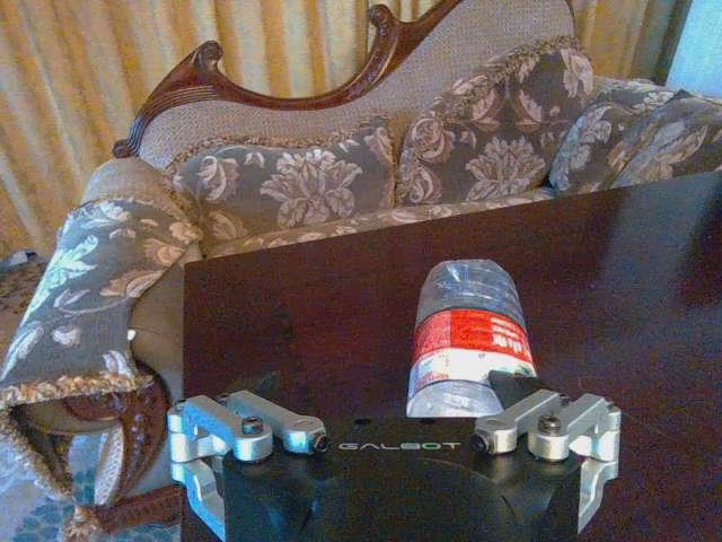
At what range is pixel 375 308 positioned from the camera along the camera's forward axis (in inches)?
14.17

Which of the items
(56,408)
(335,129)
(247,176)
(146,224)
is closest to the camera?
(56,408)

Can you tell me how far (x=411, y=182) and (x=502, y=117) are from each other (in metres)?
0.37

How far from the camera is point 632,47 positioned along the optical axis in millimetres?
2416

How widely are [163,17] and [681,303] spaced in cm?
193.1

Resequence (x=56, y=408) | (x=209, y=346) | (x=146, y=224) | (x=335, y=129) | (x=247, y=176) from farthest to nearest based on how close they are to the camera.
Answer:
(x=335, y=129) > (x=247, y=176) > (x=146, y=224) > (x=56, y=408) > (x=209, y=346)

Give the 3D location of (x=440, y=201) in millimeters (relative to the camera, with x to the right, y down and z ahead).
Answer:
(254, -248, 1463)

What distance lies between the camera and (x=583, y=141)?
141.8 cm

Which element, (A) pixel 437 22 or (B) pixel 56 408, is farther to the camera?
(A) pixel 437 22

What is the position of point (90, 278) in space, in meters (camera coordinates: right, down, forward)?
(-0.489, 0.002, 0.790)

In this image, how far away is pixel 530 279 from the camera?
1.276 ft

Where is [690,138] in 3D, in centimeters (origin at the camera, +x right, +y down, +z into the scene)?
(83.2, -35.3, 112.0)

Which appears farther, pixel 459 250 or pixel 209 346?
pixel 459 250

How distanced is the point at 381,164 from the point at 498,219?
3.247 feet

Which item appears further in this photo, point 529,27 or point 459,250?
point 529,27

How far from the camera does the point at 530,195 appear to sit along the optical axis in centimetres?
151.3

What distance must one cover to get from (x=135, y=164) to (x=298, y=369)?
1.27 metres

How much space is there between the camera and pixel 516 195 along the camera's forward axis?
59.96 inches

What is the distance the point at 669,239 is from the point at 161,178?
47.35 inches

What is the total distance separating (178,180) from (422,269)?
3.363 feet

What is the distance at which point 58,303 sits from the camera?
74.0 cm

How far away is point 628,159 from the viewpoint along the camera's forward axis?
1.27 m

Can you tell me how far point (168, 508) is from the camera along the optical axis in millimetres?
950
